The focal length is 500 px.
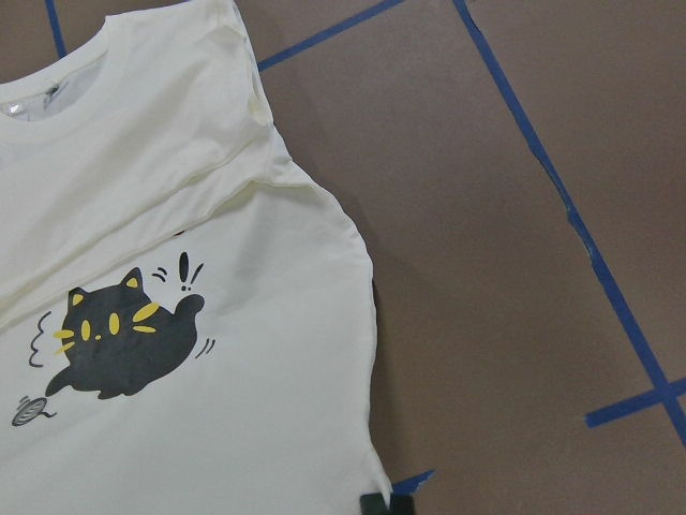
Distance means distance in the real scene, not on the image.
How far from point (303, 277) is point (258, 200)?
86 mm

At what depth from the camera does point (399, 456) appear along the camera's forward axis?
38.2 centimetres

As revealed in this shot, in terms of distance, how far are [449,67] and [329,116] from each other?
0.380 ft

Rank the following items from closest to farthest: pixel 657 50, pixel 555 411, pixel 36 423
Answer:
pixel 555 411 < pixel 657 50 < pixel 36 423

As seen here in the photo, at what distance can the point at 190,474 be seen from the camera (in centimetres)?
40.7

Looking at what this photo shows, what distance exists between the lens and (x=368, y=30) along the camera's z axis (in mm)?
468

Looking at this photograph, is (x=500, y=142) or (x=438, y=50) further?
(x=438, y=50)

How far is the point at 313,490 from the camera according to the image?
37.0 centimetres

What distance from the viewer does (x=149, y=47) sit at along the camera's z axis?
1.697 ft

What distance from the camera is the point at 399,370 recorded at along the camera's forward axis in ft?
1.297

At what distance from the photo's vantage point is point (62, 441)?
0.439m

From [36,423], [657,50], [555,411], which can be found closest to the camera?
[555,411]

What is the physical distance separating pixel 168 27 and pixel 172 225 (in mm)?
218

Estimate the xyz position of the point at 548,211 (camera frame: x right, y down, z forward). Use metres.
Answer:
(0.163, -0.035, 0.397)

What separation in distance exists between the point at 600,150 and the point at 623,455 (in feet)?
0.758

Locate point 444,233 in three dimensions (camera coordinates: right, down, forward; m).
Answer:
(0.083, -0.019, 0.411)

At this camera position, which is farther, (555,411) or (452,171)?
(452,171)

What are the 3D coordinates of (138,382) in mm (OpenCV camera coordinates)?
(-180, 111, 435)

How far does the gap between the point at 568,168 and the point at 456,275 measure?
0.125 m

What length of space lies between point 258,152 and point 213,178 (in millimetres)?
49

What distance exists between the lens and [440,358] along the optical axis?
39.1 centimetres

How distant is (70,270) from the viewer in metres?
0.480

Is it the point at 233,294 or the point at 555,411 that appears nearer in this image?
the point at 555,411
